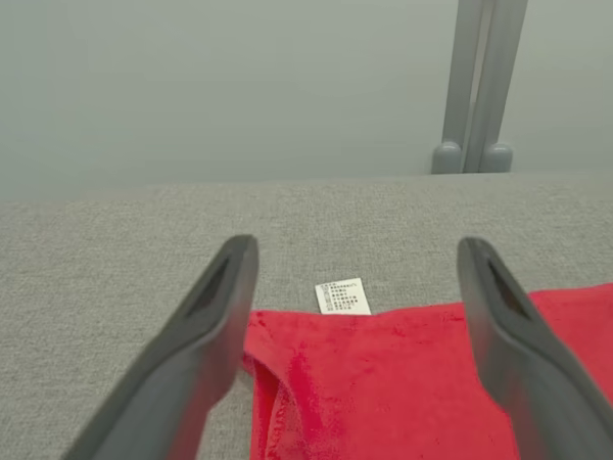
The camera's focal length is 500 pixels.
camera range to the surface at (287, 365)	22.2 centimeters
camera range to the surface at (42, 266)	31.1 centimeters
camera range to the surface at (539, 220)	31.7 centimeters
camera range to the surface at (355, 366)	22.8 centimeters
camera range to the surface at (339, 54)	60.1 centimeters
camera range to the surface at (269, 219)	33.7 centimeters
